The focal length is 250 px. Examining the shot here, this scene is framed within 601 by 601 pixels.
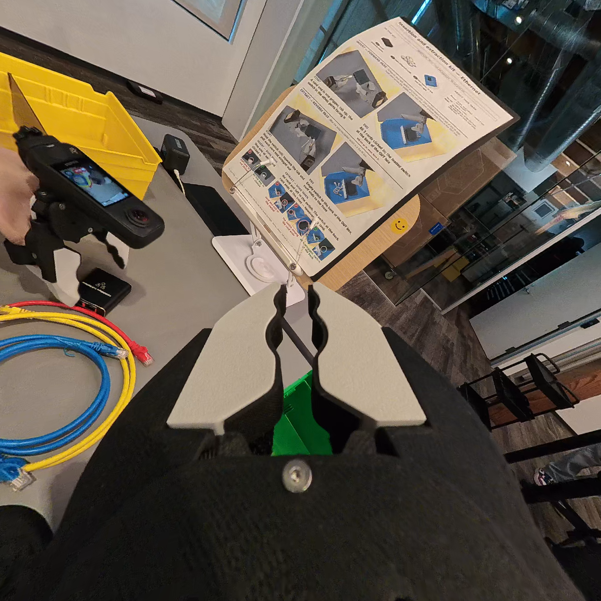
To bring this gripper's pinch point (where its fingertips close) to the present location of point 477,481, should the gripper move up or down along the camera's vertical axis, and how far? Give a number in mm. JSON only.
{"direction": "down", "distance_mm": 45}

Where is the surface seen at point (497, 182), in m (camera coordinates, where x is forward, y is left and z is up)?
(4.837, -3.780, 2.267)

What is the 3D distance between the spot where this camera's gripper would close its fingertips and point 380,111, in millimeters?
421

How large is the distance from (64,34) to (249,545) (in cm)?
334.7

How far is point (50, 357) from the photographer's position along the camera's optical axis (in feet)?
0.946

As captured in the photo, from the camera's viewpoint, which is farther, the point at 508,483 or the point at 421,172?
the point at 421,172

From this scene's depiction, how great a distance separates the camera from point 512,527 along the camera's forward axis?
0.046 metres

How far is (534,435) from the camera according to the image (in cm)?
289.3

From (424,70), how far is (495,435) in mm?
2985

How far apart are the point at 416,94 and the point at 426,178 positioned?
14.6 cm

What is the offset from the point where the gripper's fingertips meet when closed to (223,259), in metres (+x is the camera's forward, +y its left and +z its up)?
(0.408, 0.168, 0.082)

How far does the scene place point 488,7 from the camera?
3.002 metres

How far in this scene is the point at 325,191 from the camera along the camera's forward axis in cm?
43.3

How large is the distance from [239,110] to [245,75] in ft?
1.129

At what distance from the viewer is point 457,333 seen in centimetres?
351.3

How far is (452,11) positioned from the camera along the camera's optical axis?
3634 millimetres

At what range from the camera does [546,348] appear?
3157mm

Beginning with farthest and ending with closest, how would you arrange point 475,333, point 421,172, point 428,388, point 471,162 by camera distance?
point 475,333 → point 471,162 → point 421,172 → point 428,388

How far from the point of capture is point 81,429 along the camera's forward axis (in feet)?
0.840

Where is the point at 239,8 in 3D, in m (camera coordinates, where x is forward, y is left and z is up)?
(2.522, 0.606, 2.919)

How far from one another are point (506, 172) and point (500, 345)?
11.081 ft

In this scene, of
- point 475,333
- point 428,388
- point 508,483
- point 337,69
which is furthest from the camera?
point 475,333

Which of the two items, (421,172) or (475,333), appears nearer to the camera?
(421,172)

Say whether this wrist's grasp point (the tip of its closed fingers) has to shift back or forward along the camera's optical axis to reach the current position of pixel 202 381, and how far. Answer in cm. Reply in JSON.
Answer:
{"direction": "back", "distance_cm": 7.0}

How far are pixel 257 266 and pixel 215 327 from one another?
0.509 m

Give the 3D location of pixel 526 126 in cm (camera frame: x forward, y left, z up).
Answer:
(427.4, -382.8, 294.2)

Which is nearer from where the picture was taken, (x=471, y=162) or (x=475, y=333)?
(x=471, y=162)
